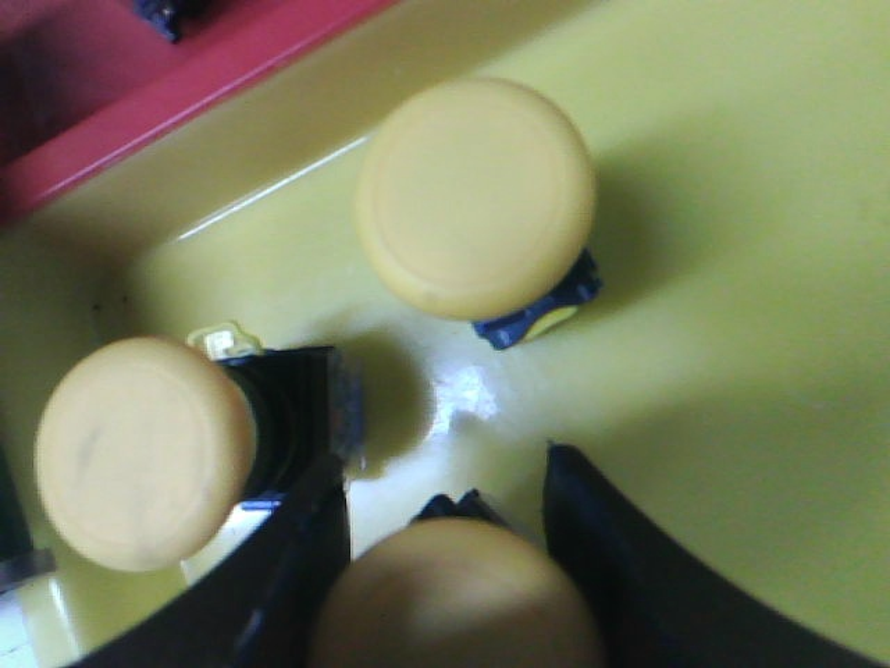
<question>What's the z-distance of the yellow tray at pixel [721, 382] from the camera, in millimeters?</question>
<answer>~166 mm</answer>
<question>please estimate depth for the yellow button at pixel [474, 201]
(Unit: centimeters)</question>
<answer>~10.5 cm</answer>
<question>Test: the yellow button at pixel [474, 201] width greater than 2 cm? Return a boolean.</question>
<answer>true</answer>
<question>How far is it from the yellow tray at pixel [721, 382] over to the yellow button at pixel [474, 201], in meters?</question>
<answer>~0.093 m</answer>
